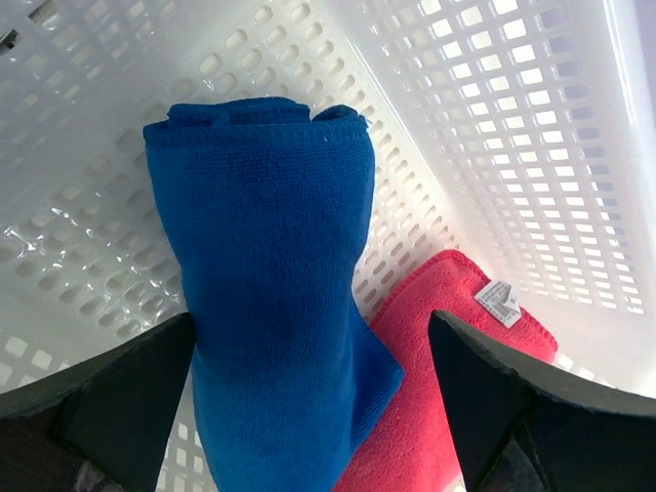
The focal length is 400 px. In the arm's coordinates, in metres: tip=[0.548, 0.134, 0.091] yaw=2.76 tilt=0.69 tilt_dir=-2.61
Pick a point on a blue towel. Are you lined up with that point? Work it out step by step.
Blue towel: at (262, 187)
Where the gripper would land, going straight down: (312, 315)
Offset right in the image ~ -0.020 m
Offset up in the image ~ 0.050 m
Image right, in the arm's axes = (cos(yaw), sin(yaw)) = (cos(2.76), sin(2.76)) = (-0.928, 0.372)
Image up, in the arm's axes = (-sin(yaw), cos(yaw)) = (-0.372, -0.928)
Move = offset right * image right + offset up * image up = -0.020 * (-0.928, 0.372) + 0.050 * (-0.372, -0.928) = (0.000, -0.054) m
Goal = tip + move = (0.548, 0.134) + (0.000, -0.054) = (0.548, 0.080) m
Distance to move = sqrt(0.000**2 + (-0.054)**2) = 0.054 m
Lined up (within 0.02 m)? 0.054 >= 0.02, so no
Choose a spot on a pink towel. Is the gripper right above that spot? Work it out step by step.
Pink towel: at (406, 455)
Where the gripper would land, going straight down: (312, 315)
Offset right in the image ~ 0.049 m
Offset up in the image ~ -0.087 m
Image right, in the arm's axes = (cos(yaw), sin(yaw)) = (cos(2.76), sin(2.76)) = (-0.928, 0.372)
Image up, in the arm's axes = (-sin(yaw), cos(yaw)) = (-0.372, -0.928)
Move = offset right * image right + offset up * image up = 0.049 * (-0.928, 0.372) + (-0.087) * (-0.372, -0.928) = (-0.013, 0.099) m
Goal = tip + move = (0.548, 0.134) + (-0.013, 0.099) = (0.535, 0.233) m
Distance to move = sqrt((-0.013)**2 + 0.099**2) = 0.100 m
Lined up (within 0.02 m)? 0.100 >= 0.02, so no
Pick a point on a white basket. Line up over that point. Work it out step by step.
White basket: at (506, 108)
Where the gripper would land, going straight down: (312, 315)
Offset right in the image ~ 0.102 m
Offset up in the image ~ 0.076 m
Image right, in the arm's axes = (cos(yaw), sin(yaw)) = (cos(2.76), sin(2.76)) = (-0.928, 0.372)
Image up, in the arm's axes = (-sin(yaw), cos(yaw)) = (-0.372, -0.928)
Move = offset right * image right + offset up * image up = 0.102 * (-0.928, 0.372) + 0.076 * (-0.372, -0.928) = (-0.123, -0.033) m
Goal = tip + move = (0.548, 0.134) + (-0.123, -0.033) = (0.425, 0.101) m
Distance to move = sqrt((-0.123)**2 + (-0.033)**2) = 0.127 m
Already lined up (within 0.02 m)? 0.127 >= 0.02, so no
